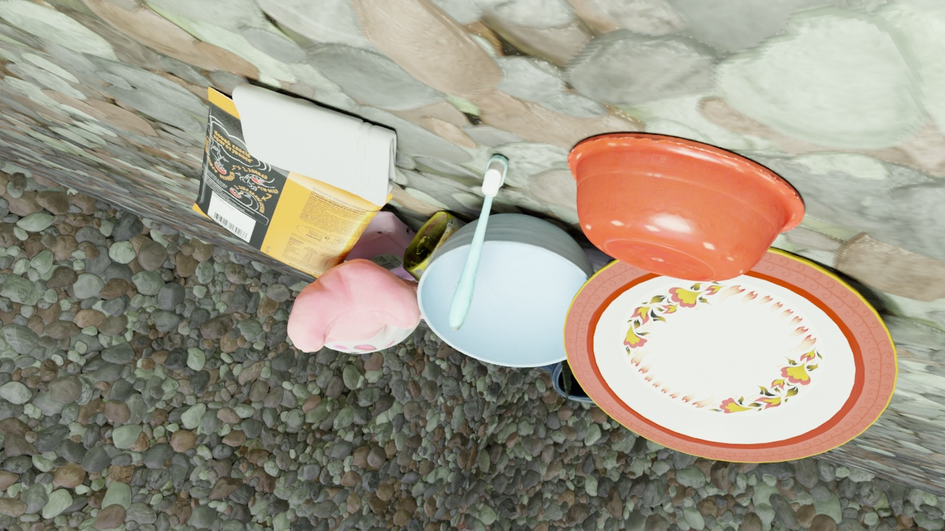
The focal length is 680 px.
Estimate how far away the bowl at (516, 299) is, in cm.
56.9
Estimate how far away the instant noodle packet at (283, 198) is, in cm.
62.1
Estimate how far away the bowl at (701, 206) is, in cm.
37.7
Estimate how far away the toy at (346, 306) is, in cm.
70.1
